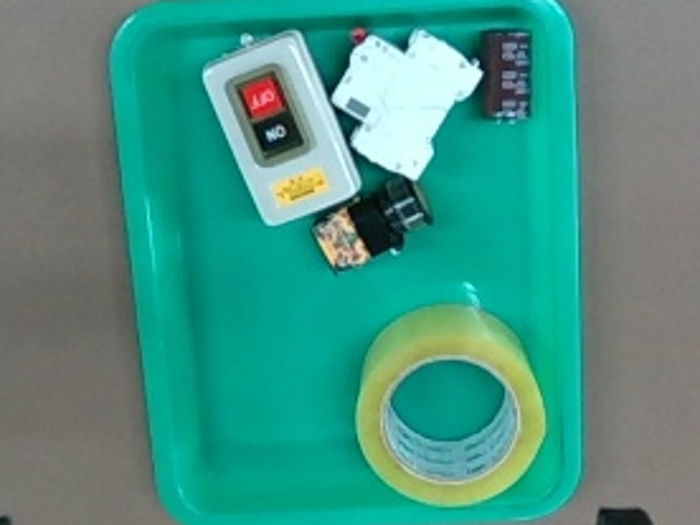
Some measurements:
### If the length of the green tray at [254, 338] is found by multiplying the length of the tape by some factor, would a factor smaller than 1 be wrong?
yes

### When sorting by increasing size, is it an error if the green tray at [254, 338] comes earlier than the tape?
yes

